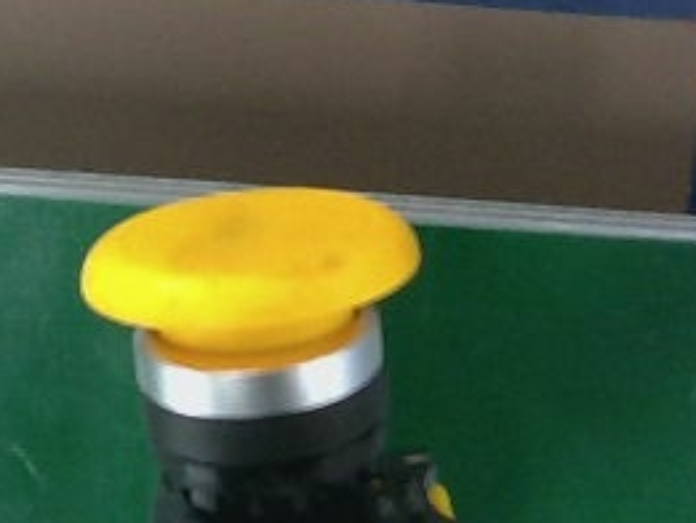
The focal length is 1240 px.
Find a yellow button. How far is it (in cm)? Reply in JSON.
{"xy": [262, 270], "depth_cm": 14.2}
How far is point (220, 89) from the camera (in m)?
0.257
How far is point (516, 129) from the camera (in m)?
0.258
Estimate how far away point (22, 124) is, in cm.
25.7
